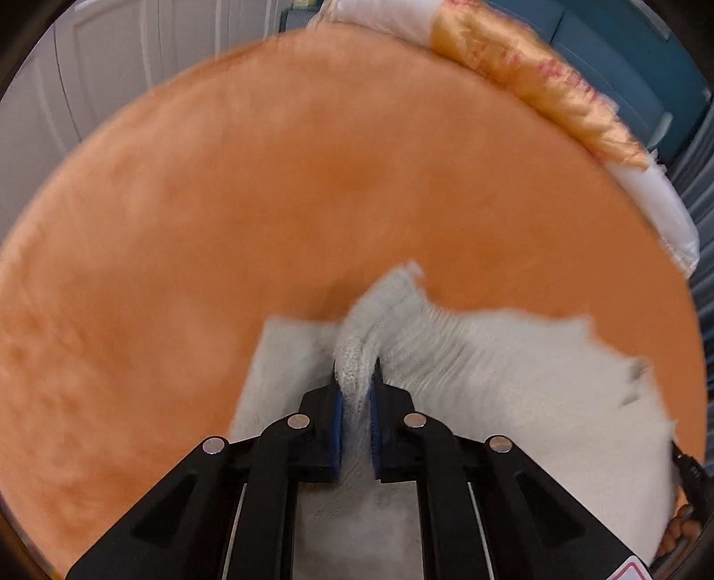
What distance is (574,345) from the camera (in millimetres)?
161

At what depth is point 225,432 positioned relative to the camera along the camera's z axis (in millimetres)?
101

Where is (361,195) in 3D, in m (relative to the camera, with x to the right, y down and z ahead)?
(0.002, -0.071, 0.178)

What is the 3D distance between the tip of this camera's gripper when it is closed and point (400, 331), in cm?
2.8

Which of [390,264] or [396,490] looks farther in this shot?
[390,264]

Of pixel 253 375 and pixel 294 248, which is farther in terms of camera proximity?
pixel 294 248

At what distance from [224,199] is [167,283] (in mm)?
66

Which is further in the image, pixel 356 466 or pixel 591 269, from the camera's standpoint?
pixel 591 269

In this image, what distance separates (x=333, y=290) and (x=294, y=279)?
0.021 metres

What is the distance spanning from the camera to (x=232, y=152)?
0.172 m

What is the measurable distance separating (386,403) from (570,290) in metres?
0.213

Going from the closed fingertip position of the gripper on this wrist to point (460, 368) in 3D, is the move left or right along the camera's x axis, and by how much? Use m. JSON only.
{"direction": "right", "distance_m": 0.053}

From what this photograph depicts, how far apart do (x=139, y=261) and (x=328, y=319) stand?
0.118 meters

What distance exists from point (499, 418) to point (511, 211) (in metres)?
0.183

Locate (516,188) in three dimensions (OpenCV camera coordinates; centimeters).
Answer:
(16.6, -11.6, 23.9)

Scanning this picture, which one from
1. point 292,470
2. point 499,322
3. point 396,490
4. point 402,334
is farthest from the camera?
point 499,322

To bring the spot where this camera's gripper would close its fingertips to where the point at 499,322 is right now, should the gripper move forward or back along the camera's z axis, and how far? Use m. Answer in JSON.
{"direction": "forward", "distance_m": 0.022}

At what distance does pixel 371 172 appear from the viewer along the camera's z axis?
0.191m

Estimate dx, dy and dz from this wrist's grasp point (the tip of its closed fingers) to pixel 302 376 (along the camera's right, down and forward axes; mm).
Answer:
(-23, -2, -19)

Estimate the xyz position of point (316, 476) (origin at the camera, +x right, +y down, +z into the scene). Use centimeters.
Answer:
(-1.1, 4.8, 6.4)

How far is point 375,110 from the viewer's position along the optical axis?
0.242 m

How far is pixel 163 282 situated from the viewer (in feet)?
0.400

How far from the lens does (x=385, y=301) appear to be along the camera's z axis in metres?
0.137

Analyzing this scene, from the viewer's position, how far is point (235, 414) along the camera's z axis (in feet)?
0.345

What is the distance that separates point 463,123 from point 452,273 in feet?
0.829

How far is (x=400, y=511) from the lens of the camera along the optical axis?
3.73 inches

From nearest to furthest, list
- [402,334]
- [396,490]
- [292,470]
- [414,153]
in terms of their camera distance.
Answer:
1. [292,470]
2. [396,490]
3. [402,334]
4. [414,153]
